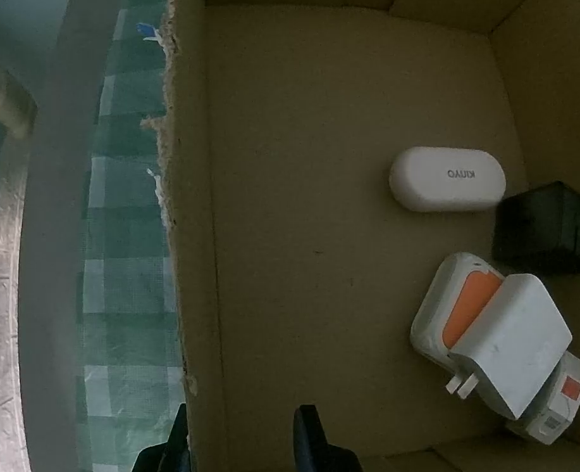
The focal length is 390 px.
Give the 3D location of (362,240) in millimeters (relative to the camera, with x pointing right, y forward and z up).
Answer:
(41, 216, -2)

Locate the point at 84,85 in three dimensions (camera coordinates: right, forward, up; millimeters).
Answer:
(-128, 213, 105)

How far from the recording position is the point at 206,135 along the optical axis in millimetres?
194

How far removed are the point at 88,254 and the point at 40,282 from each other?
36 millimetres

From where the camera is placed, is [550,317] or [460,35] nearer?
[550,317]

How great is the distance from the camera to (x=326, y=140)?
222 mm

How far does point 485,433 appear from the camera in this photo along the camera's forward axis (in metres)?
0.208

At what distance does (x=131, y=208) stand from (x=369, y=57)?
17.7 centimetres

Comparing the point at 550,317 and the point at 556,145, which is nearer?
the point at 550,317

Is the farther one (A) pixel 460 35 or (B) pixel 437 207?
(A) pixel 460 35

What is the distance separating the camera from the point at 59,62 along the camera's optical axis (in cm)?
21.4

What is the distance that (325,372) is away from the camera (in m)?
0.203

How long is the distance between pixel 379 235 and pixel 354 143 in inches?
2.19

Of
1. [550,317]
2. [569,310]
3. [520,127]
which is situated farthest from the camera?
[520,127]

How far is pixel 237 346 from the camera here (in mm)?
199

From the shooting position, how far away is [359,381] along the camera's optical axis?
204 millimetres

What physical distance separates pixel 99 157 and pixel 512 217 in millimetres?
252

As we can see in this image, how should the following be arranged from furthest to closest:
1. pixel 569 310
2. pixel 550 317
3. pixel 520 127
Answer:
1. pixel 520 127
2. pixel 569 310
3. pixel 550 317

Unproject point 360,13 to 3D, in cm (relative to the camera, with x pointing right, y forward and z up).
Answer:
(5.3, 24.1, 16.0)

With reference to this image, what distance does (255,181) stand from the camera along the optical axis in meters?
0.214

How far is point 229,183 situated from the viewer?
212mm

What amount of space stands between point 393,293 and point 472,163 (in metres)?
0.091

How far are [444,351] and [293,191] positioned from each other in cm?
12.0
